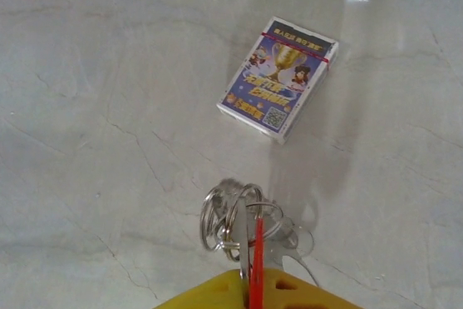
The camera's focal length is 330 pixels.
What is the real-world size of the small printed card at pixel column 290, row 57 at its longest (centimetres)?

8.7 centimetres.

